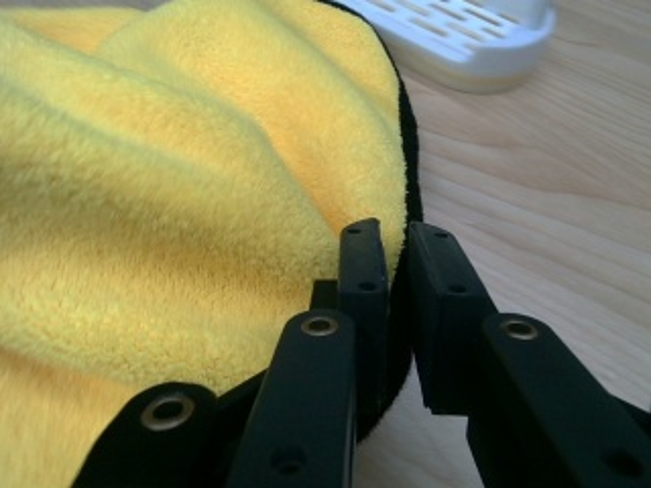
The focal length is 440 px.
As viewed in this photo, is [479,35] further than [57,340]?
Yes

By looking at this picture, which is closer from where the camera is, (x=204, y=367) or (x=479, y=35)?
(x=204, y=367)

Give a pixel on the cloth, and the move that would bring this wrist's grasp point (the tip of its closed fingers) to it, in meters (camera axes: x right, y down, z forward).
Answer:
(131, 204), offset (-0.068, -0.017, 0.008)

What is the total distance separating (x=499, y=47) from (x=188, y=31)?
131mm

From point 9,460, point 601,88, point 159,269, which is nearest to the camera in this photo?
point 9,460

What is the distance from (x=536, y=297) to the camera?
150 millimetres

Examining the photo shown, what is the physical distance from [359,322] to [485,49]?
0.162 m

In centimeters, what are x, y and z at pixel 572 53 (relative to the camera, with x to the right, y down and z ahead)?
(13.2, -10.2, 22.5)

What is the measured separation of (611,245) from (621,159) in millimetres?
49

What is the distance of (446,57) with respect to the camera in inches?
7.85

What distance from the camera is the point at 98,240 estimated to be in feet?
0.393

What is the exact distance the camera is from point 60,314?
0.108 metres

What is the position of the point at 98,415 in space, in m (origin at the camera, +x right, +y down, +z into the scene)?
(-0.049, 0.037, 0.099)

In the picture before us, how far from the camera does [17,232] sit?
118 mm

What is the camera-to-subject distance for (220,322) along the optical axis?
11.3 cm

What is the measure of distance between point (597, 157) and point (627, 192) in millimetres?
20

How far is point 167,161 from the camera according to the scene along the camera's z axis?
0.425 ft

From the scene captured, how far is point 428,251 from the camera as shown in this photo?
0.091m
